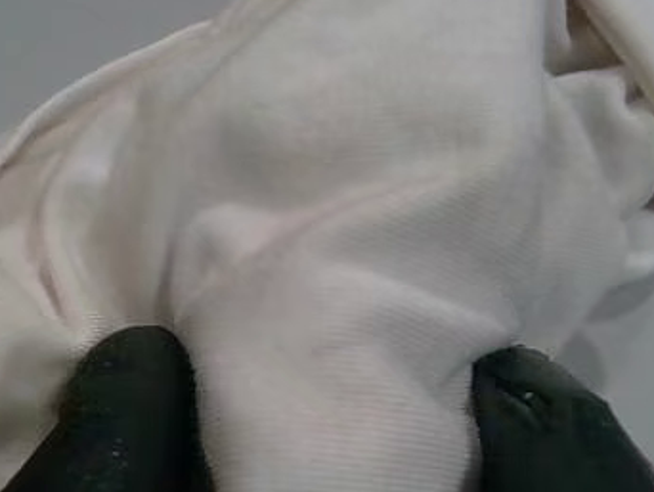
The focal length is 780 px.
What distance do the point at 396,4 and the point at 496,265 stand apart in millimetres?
36

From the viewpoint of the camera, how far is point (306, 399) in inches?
2.94

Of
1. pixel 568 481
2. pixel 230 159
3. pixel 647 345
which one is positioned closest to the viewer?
pixel 568 481

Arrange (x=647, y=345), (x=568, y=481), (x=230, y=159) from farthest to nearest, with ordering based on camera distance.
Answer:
(x=647, y=345) > (x=230, y=159) > (x=568, y=481)

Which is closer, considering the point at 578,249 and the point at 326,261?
the point at 326,261

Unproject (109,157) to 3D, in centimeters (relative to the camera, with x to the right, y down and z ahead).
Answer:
(-3.2, -1.3, 11.4)

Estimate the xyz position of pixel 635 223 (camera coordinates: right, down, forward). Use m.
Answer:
(0.049, -0.003, 0.131)

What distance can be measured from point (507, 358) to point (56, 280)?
5.9 centimetres

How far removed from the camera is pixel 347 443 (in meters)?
0.071

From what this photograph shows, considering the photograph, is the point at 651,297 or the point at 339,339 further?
the point at 651,297

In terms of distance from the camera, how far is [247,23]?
12.2cm

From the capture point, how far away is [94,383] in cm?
7.7

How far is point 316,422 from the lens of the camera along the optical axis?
7.3 centimetres

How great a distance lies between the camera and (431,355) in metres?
0.082

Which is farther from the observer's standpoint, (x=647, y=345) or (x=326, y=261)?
(x=647, y=345)

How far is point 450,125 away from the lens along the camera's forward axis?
0.301 feet

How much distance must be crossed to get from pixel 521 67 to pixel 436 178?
2.0 centimetres

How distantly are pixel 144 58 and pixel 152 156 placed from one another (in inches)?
1.79

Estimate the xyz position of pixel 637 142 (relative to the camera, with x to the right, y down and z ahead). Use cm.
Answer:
(4.8, -1.6, 12.8)

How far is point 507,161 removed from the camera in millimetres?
91

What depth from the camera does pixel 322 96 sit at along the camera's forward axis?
9.2cm

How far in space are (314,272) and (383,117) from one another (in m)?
0.021

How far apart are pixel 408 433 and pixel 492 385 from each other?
0.043 feet
